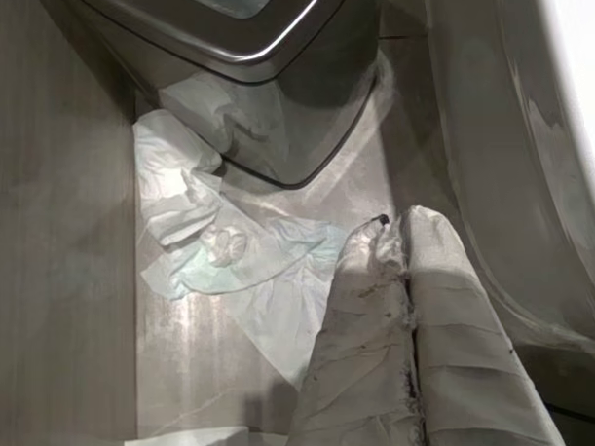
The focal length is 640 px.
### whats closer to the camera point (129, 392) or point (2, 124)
point (2, 124)

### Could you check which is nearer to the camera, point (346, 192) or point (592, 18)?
point (592, 18)

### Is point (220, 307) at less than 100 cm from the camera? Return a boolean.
true

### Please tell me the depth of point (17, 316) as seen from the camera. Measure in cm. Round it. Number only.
46

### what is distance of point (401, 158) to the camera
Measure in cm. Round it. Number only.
70

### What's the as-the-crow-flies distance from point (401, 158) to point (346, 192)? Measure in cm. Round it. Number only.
7

